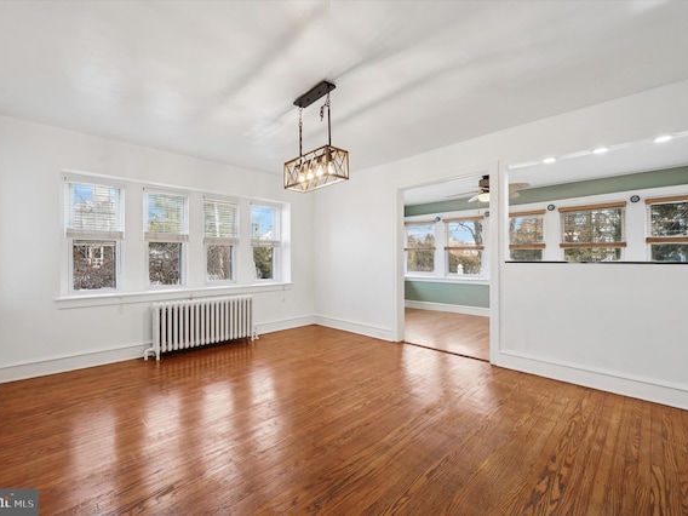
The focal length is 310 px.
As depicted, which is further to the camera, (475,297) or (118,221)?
(475,297)

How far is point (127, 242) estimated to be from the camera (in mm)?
4102

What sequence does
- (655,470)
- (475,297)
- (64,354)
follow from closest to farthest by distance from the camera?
(655,470) → (64,354) → (475,297)

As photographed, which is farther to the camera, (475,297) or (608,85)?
(475,297)

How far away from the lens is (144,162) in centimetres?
418

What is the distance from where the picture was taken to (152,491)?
1.69 m

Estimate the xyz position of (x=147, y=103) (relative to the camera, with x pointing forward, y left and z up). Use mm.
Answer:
(2981, 1882, 1476)

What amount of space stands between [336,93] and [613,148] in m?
2.73

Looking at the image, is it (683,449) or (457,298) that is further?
(457,298)

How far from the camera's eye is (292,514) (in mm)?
1542

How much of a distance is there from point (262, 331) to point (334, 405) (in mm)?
2954

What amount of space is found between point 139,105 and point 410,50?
2578 mm

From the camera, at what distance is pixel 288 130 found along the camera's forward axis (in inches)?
143

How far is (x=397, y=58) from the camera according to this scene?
233 cm

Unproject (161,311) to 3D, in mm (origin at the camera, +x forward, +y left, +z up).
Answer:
(4049, 2367, -700)

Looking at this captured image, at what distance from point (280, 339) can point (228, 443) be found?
2.85m

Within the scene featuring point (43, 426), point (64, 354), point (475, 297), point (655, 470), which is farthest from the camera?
point (475, 297)

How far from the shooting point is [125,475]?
5.97ft

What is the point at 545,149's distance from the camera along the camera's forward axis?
3368 mm

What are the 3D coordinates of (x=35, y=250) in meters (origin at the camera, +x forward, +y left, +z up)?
(3.43, 3.39, 0.09)

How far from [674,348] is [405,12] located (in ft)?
11.3

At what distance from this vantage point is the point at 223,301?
15.2 feet

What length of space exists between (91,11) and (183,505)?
283 centimetres
